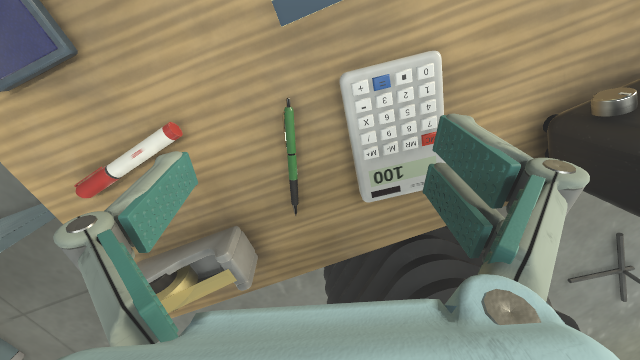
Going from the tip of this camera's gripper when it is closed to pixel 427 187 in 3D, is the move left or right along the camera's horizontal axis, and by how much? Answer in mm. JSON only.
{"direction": "right", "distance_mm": 61}

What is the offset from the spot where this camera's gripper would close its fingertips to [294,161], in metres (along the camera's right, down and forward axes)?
(-0.025, -0.011, 0.153)

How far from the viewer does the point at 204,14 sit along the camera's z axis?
0.748ft

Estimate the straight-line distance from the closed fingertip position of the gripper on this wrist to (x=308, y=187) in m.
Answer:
0.18

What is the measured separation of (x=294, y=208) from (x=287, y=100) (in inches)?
4.98

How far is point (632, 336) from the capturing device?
2.17 metres

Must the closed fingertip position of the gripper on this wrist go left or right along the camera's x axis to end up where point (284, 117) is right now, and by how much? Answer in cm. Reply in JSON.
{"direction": "left", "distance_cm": 3.3}

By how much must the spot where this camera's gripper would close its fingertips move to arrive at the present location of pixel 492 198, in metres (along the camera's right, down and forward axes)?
(0.063, 0.016, -0.042)

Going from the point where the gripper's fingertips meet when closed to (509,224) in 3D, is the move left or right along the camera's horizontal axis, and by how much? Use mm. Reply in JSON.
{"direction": "right", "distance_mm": 46}

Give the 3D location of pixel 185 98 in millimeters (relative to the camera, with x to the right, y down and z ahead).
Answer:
(-136, -82, 257)

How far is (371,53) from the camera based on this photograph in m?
0.25

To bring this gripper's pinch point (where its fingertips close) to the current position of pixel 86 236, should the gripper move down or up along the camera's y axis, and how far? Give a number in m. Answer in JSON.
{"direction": "down", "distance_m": 0.026}

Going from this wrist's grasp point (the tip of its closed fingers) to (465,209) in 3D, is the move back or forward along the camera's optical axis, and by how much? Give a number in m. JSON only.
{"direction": "back", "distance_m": 0.026}

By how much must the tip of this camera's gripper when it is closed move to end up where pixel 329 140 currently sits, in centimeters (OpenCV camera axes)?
(1.4, -3.5, 15.4)

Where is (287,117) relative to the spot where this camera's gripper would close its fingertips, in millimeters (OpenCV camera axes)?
(-30, -55, 131)

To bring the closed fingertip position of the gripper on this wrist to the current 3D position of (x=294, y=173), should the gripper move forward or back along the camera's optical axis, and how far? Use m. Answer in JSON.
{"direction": "forward", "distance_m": 0.158}

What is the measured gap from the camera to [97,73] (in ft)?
0.80

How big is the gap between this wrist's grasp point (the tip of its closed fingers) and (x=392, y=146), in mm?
165
